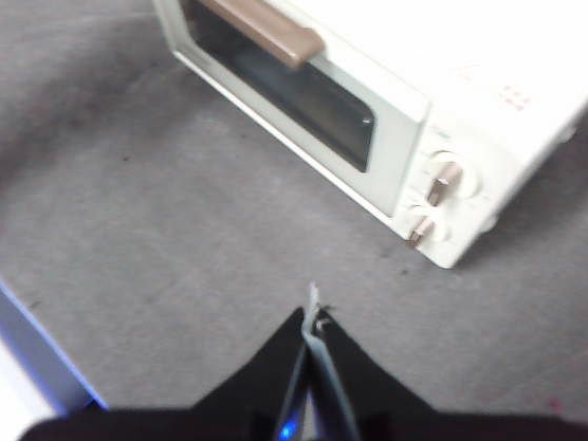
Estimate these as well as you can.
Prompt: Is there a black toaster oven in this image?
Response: No.

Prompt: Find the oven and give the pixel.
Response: <388, 91>

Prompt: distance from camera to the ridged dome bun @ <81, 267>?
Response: Not visible.

